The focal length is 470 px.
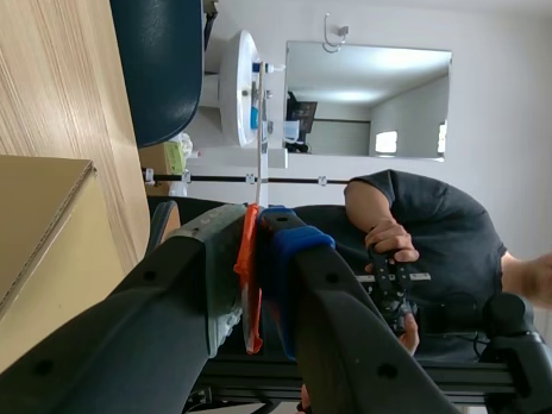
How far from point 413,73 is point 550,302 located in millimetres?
1914

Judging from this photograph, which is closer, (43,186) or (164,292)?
(164,292)

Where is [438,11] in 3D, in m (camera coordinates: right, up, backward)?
(0.869, 1.048, -2.445)

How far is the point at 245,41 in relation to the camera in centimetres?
218.4

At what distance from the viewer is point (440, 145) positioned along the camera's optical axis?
2.549m

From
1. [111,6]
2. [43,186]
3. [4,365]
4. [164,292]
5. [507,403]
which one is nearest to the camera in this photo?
[164,292]

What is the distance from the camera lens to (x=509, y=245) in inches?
100.57

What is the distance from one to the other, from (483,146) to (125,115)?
2.394 m

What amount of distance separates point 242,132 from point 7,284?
2197 millimetres

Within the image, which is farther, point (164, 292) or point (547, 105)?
point (547, 105)

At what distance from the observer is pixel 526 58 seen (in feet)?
8.038

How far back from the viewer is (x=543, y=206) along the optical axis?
2520mm

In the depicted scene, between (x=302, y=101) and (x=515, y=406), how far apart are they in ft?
7.018

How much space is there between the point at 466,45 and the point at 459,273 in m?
1.878

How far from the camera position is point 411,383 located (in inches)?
2.49

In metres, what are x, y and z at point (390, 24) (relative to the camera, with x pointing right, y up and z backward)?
(0.615, 0.979, -2.466)

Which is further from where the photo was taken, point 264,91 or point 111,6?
point 264,91

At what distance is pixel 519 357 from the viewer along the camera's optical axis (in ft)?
2.772

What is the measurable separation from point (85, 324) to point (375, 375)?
4.5 centimetres

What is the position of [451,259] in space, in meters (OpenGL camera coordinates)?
(0.390, -0.118, -1.014)

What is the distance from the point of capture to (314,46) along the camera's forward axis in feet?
8.233

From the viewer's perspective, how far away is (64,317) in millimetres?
164

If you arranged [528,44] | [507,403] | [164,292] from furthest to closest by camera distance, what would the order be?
[528,44]
[507,403]
[164,292]
